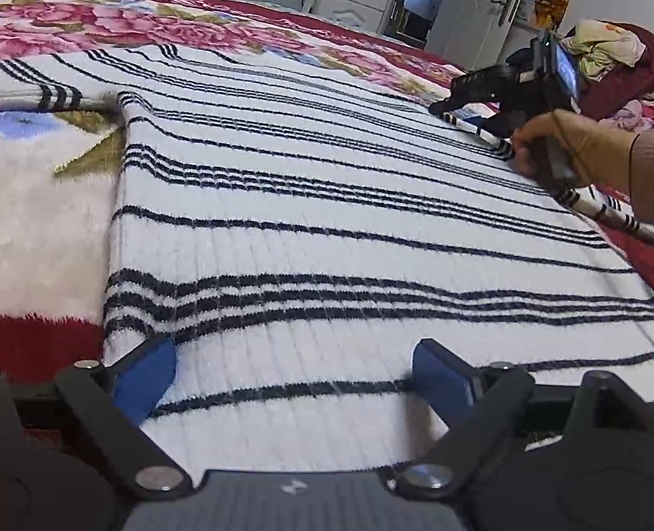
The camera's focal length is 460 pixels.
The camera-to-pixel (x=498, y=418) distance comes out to 8.0 cm.
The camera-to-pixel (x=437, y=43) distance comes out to 308.7 cm.
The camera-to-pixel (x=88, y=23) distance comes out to 50.5 cm.
